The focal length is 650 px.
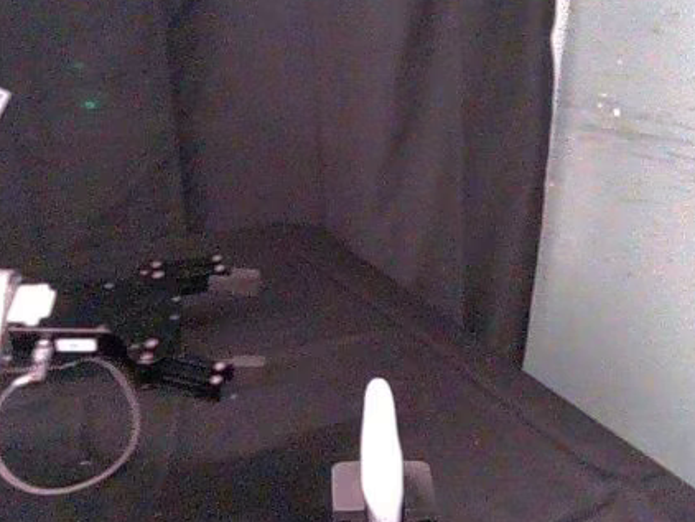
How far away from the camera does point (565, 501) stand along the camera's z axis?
426 millimetres

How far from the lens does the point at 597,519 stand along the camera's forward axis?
411mm

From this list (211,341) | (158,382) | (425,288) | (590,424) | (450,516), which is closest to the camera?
(158,382)

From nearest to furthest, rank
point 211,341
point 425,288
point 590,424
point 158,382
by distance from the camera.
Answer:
point 158,382 < point 590,424 < point 211,341 < point 425,288

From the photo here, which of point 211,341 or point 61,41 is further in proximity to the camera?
point 61,41

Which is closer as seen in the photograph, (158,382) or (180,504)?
(158,382)

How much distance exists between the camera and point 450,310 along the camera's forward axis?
3.188 ft

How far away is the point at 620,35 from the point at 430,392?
50.4cm

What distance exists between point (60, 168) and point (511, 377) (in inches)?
22.62

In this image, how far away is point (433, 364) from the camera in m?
0.57

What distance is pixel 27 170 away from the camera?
76.4cm

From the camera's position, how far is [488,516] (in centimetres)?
41.8

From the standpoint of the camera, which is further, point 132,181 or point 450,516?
point 132,181

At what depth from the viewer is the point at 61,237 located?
0.81 m

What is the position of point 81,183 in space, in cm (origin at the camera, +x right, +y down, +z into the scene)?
(-32.8, -9.6, 79.1)

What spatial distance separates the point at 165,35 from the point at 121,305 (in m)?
0.46

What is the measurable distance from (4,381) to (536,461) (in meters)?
0.43

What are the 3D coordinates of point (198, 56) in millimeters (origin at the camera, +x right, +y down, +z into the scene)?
(-181, -248, 776)

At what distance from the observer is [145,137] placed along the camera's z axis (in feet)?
2.60

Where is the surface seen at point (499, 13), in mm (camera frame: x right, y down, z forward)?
(192, -312, 810)

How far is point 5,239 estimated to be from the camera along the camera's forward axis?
78.9 centimetres

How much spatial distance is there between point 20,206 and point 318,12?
436 mm

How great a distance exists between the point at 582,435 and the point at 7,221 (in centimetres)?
68.3
